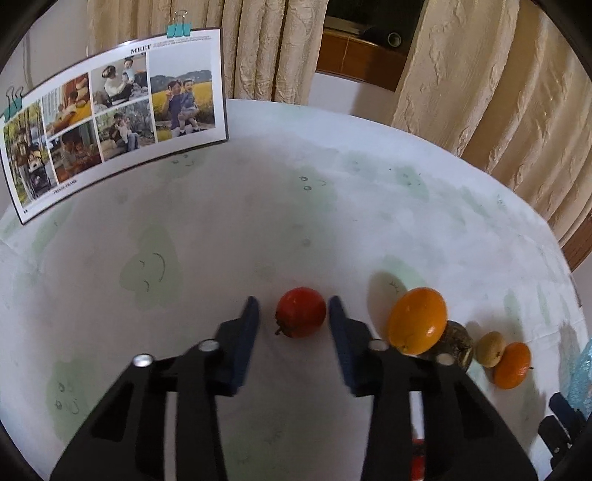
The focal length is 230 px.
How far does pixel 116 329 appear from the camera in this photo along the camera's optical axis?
0.100 m

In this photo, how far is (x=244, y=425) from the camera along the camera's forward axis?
86mm

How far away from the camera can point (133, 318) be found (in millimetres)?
108

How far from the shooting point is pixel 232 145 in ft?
0.768

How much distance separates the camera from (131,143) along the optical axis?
17.6cm

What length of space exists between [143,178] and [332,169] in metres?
0.196

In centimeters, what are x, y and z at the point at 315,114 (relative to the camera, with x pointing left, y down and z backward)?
(-2.9, -17.0, -26.2)

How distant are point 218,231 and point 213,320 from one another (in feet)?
0.217

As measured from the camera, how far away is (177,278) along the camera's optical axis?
0.428ft

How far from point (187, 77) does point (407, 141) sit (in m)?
0.290

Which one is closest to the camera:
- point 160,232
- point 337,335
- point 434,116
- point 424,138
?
point 337,335

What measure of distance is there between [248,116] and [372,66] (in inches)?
15.86

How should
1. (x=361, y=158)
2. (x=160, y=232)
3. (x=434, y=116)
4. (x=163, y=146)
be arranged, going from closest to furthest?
(x=160, y=232)
(x=163, y=146)
(x=361, y=158)
(x=434, y=116)

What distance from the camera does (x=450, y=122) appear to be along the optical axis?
0.391 m

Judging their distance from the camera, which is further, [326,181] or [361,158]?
[361,158]

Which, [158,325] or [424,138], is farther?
[424,138]

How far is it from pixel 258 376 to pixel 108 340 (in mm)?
95

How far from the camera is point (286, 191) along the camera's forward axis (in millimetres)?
196

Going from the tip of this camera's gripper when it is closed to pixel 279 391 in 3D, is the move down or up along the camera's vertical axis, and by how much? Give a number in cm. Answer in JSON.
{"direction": "down", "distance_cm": 4.2}

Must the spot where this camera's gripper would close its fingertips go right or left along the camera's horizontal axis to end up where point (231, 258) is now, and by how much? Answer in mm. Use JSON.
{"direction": "left", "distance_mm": 41}

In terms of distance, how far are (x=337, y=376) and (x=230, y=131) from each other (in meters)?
0.276

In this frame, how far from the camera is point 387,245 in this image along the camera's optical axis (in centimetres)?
17.5

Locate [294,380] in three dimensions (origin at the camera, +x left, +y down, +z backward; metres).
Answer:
(-0.001, 0.072, -0.106)

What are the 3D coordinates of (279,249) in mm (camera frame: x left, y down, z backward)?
(9, 4, -157)

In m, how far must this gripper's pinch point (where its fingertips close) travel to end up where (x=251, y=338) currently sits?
0.044

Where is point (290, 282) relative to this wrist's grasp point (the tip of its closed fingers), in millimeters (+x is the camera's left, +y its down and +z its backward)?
(2, -11, -12)

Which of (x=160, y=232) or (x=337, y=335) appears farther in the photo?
(x=160, y=232)
